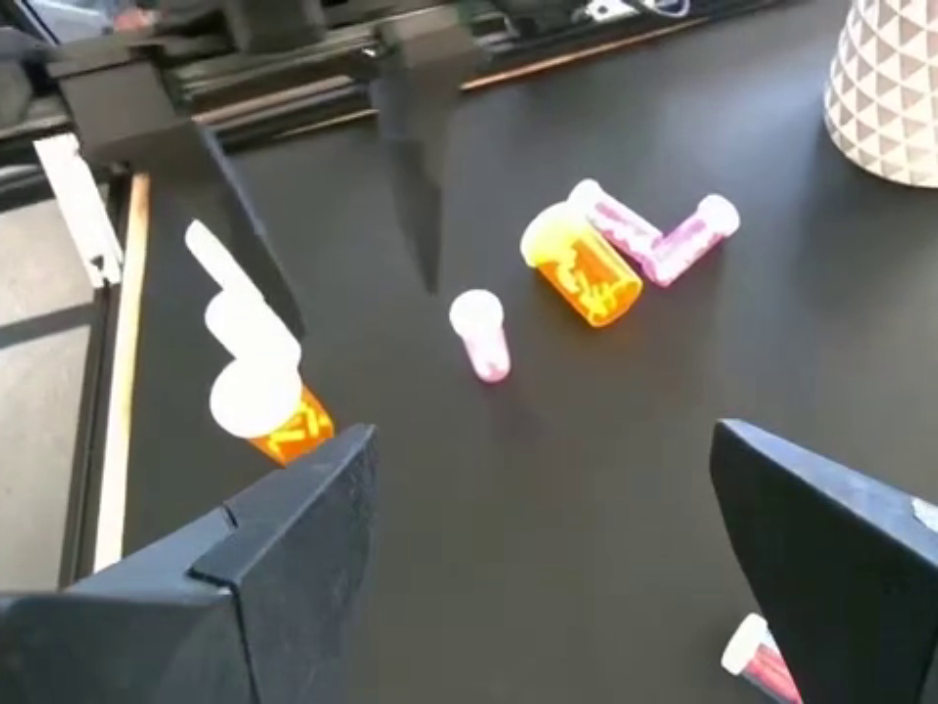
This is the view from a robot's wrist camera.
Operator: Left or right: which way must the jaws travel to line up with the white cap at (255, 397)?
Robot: left
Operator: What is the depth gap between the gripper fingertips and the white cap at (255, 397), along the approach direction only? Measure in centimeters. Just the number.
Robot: 19.5
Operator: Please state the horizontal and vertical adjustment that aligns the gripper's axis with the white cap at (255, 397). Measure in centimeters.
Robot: left 13.4 / down 7.8
